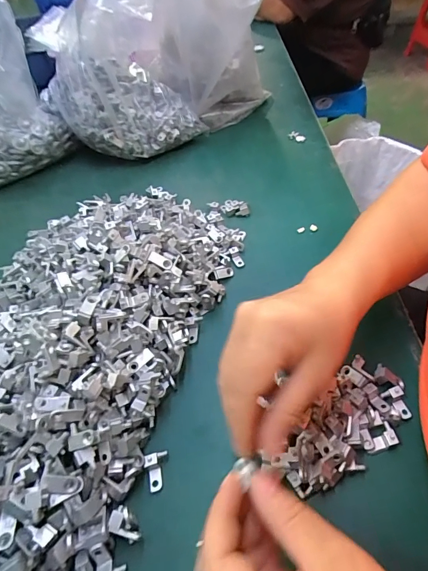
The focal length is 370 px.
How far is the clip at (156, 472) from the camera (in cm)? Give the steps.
Opposite edges: (156, 452), (153, 494)
Actual size ≈ 3.0 cm
Size in the image = √((156 - 153)² + (494 - 452)²) = 42 px
Distance = focal length × actual size / size in the image = 370 × 3.0 / 42 = 26.4 cm
